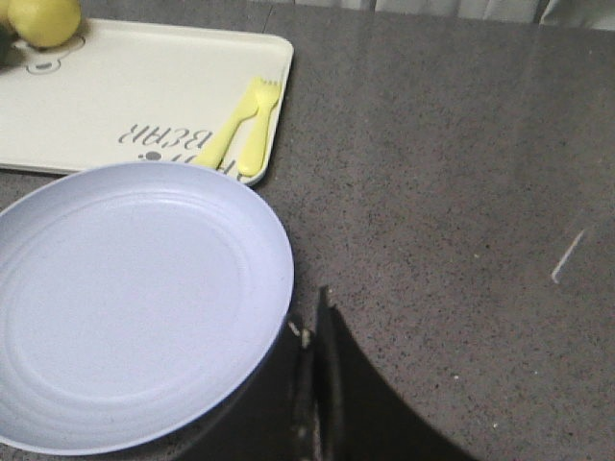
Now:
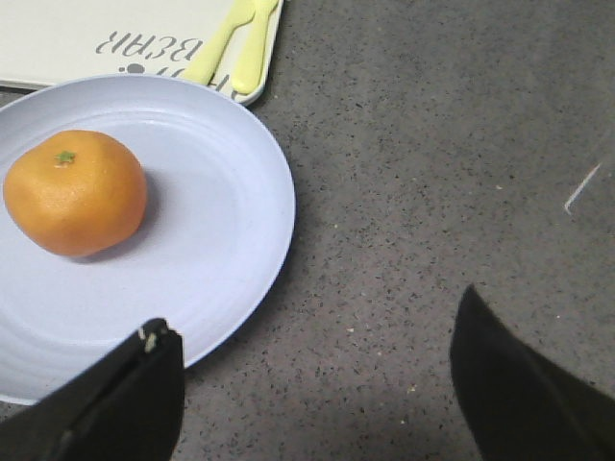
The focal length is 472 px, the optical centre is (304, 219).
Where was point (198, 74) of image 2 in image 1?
[208, 160]
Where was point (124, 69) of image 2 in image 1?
[143, 156]
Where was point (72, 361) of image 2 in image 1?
[88, 417]
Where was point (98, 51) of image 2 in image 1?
[120, 141]
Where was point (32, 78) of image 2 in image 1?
[63, 164]
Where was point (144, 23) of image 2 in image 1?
[161, 117]
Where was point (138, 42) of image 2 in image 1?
[156, 133]
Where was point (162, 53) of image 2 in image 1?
[177, 142]
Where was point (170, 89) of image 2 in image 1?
[183, 173]
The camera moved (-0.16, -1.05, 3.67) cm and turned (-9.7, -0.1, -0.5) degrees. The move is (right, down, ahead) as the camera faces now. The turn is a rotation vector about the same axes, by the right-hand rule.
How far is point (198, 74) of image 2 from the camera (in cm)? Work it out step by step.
Same point in image 1: (208, 160)
Lens distortion: small
With the camera's turn undone = (208, 160) rotated by (9.7, 0.1, 0.5) degrees = (206, 75)
Parallax in x = 206 - 198 = 8 px, too small to triangulate
Estimated depth ≈ 37.2 cm
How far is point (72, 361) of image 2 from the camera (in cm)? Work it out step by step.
Same point in image 1: (88, 417)
Lens distortion: small
With the camera's turn undone = (88, 417) rotated by (9.7, 0.1, 0.5) degrees = (99, 327)
Parallax in y = 327 - 361 = -34 px
Pixels from centre = 327 - 219 = 108 px
Depth = (focal length · move down - pixels from centre · move ahead) / parallax = (472 · (-1.05) - 108 · 3.67) / (-34) = (-495.6 - 396.36) / (-34) = -891.96 / (-34) = 26.2 cm
